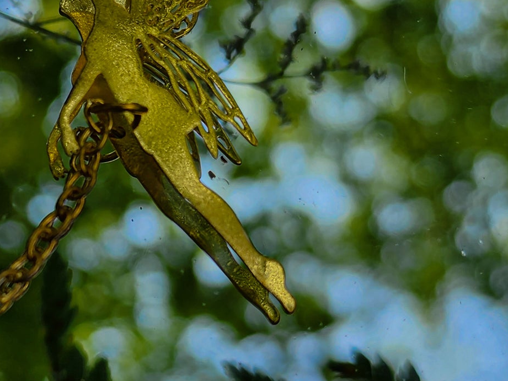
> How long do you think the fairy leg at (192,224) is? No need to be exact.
Roughly 2 centimetres
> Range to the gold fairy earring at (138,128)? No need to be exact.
Roughly 12 centimetres
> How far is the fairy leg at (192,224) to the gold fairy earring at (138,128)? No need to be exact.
Roughly 1 centimetre
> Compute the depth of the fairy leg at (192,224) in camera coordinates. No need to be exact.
Roughly 13 centimetres
